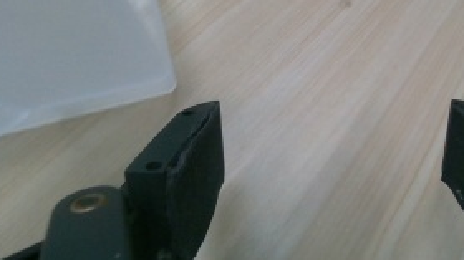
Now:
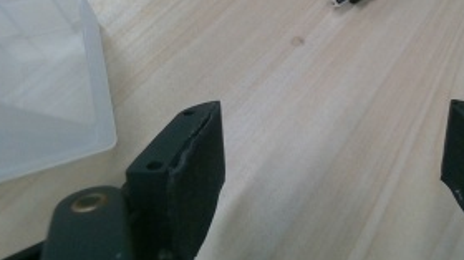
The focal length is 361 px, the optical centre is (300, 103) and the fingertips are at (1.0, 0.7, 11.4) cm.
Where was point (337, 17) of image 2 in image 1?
out of view
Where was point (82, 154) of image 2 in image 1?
[143, 97]
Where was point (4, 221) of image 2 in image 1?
[74, 152]
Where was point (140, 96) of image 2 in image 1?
[195, 47]
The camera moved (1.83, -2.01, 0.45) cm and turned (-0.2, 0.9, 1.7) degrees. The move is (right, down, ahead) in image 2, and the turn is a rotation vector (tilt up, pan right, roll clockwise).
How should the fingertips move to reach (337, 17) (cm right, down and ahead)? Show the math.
Match in image 1: out of view, so can't triangulate
Estimated depth ≈ 17.8 cm
Right of the camera = (x − centre x) × depth / focal length = (337 − 300) × 17.8 / 361 = 1.8 cm
Down from the camera = (y − centre y) × depth / focal length = (17 − 103) × 17.8 / 361 = -4.2 cm
Offset = (right, down, depth) − fingertips = (1.8, -4.2, 17.8) − (1.0, 0.7, 11.4) = (0.8, -4.9, 6.4) cm
Between the fingers? no
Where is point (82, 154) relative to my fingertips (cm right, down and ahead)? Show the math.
Match in image 1: (143, 97)
Lens distortion: small
Without the rotation = (143, 97) rotated by (0.2, -0.9, -1.7) degrees = (136, 100)
Shift in x = 136 − 82 = 54 px
Pixels from centre = 136 − 300 = -164 px
Depth = (focal length × move right − pixels from centre × move ahead) / shift = (361 × 1.83 − (-164) × 0.45) / 54 = (660.63 − (-73.8)) / 54 = 734.43 / 54 = 13.6 cm
Right of the camera = (x − centre x) × depth / focal length = (82 − 300) × 13.6 / 361 = -8.2 cm
Down from the camera = (y − centre y) × depth / focal length = (154 − 103) × 13.6 / 361 = 1.9 cm
Offset = (right, down, depth) − fingertips = (-8.2, 1.9, 13.6) − (1.0, 0.7, 11.4) = (-9.2, 1.2, 2.2) cm
Between the fingers? no
